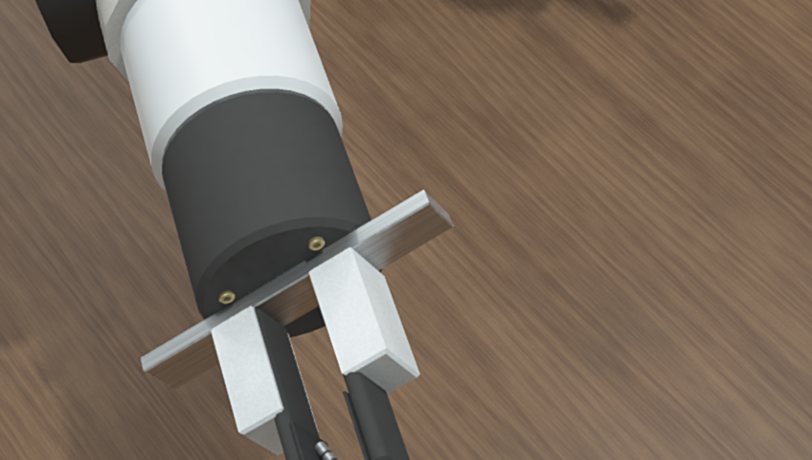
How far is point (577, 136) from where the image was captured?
77.8cm

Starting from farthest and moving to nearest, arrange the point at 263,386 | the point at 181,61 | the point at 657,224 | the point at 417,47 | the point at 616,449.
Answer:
1. the point at 417,47
2. the point at 657,224
3. the point at 616,449
4. the point at 181,61
5. the point at 263,386

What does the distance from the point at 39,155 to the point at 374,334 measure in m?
0.420

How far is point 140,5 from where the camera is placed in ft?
1.748

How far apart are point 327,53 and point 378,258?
0.365 metres

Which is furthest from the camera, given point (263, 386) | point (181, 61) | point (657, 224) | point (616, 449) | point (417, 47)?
point (417, 47)

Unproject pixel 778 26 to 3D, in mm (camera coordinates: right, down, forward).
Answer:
(193, -105, 795)

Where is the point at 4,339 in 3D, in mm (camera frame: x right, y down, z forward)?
(-200, 55, 764)

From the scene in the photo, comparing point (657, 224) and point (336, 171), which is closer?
point (336, 171)

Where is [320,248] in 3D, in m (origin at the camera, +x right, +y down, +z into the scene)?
(-0.027, 0.006, 0.477)

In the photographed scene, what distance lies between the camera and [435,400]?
71.4 centimetres

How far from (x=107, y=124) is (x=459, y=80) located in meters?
0.191

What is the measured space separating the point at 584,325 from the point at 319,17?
0.240 m

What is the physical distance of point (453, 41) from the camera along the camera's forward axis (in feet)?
2.690

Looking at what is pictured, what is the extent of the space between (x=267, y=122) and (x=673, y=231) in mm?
308

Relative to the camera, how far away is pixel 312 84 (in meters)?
0.510

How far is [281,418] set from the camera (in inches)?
17.90

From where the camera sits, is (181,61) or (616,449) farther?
(616,449)

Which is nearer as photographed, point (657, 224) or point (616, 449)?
point (616, 449)

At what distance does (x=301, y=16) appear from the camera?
541mm

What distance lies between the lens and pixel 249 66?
0.501 m

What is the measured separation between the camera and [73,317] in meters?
0.765

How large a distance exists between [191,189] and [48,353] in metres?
0.299
